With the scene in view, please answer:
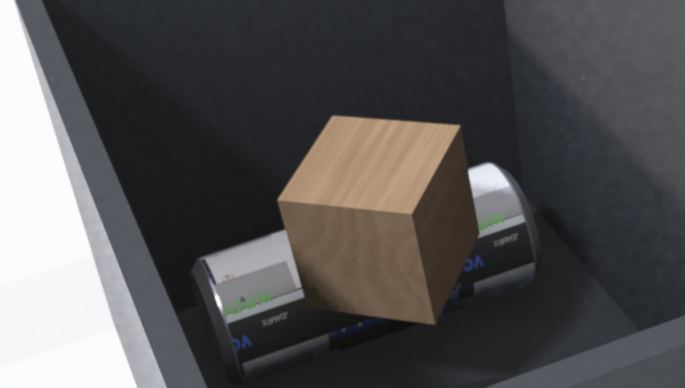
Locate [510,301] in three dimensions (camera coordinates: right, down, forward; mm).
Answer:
(69, 44, 628)

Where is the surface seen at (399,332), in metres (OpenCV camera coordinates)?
(0.023, 0.057, 0.623)

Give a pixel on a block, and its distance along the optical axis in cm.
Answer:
(381, 217), 52.0 cm

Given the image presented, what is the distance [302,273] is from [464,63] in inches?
5.42

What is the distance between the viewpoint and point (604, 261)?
61.5 centimetres

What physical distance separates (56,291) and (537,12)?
0.252 m

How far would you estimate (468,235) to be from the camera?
22.37 inches

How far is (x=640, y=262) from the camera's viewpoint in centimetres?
57.7

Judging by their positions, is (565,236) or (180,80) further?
(565,236)

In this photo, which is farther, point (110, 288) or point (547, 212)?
point (547, 212)

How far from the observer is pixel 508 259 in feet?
1.976

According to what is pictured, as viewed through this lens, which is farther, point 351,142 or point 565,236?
point 565,236

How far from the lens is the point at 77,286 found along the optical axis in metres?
0.689

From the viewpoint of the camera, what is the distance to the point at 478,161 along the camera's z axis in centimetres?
67.0

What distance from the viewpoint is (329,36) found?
0.613 metres

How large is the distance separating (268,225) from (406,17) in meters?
0.107

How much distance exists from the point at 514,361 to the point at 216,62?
0.166 metres

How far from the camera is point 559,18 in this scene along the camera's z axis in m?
0.579
